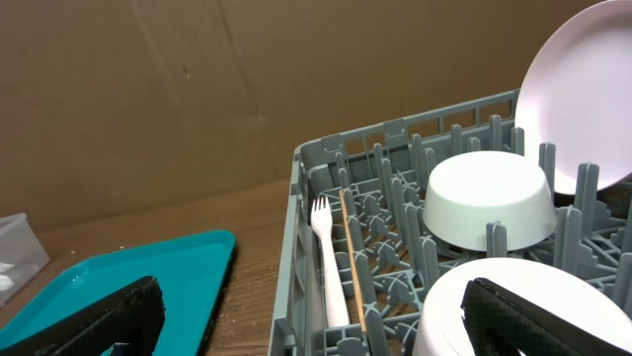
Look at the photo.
Input: If the gripper were to line up with the fork, would it shift left or right? Reply in plain English.
Output: Right for the fork.
Input: For this image, determine the depth of the fork. Reply in plain English.
Output: It's about 33.0 cm away.
